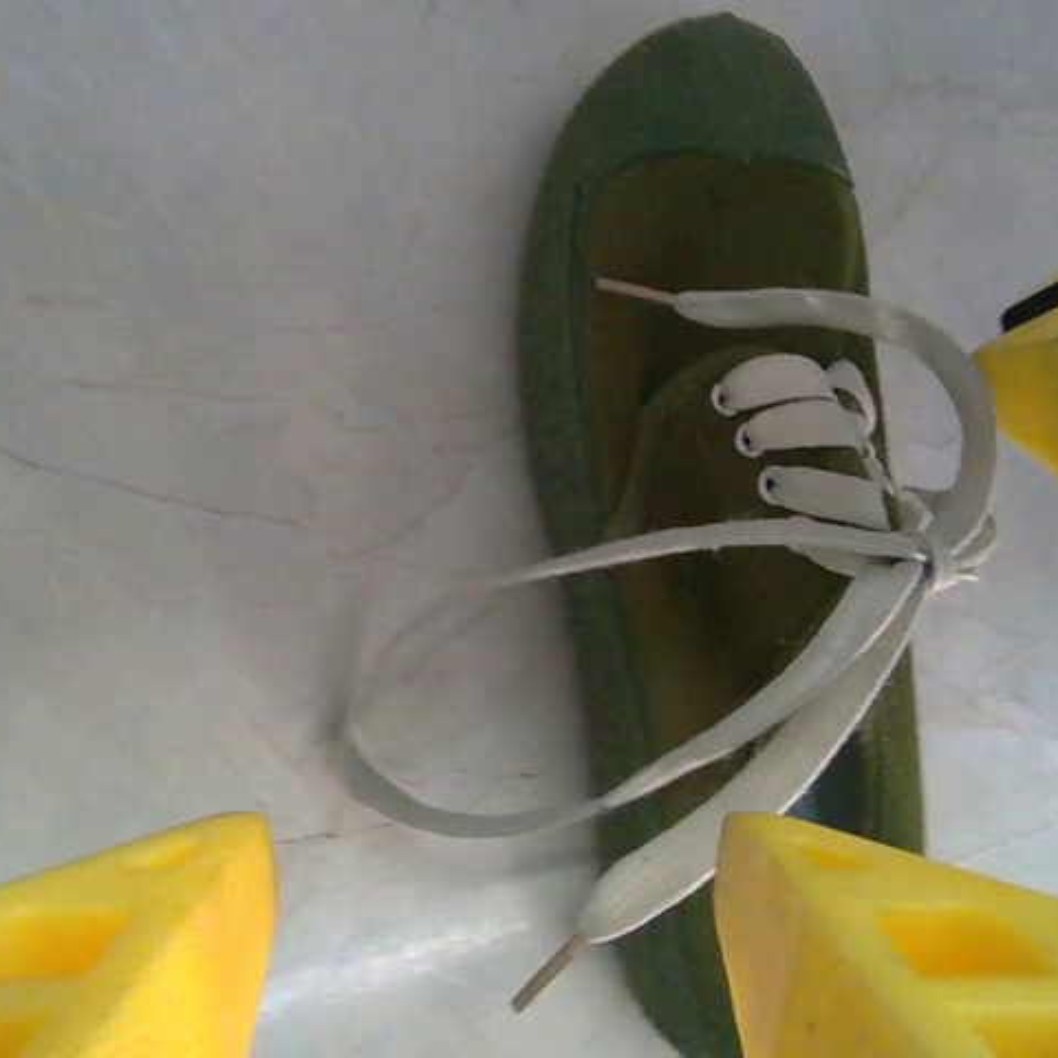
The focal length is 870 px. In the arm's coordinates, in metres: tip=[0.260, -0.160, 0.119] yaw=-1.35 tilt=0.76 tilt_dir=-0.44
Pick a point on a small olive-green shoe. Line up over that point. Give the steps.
Small olive-green shoe: pixel (695, 170)
Spot straight below the gripper: (250, 753)
Error right in the picture: about 0.083 m
Error up in the picture: about 0.128 m
Picture right, in the arm's axes = (cos(yaw), sin(yaw)) = (cos(-1.35), sin(-1.35)) = (0.219, -0.976)
Picture up, in the arm's axes = (-sin(yaw), cos(yaw)) = (0.976, 0.219)
Move = error right * picture right + error up * picture up = 0.083 * (0.219, -0.976) + 0.128 * (0.976, 0.219) = (0.143, -0.053) m
Goal = tip + move = (0.260, -0.160) + (0.143, -0.053) = (0.403, -0.213) m
Length of the move = sqrt(0.143^2 + (-0.053)^2) = 0.153 m
Lined up to begin with (within 0.02 m)? 0.153 >= 0.02, so no
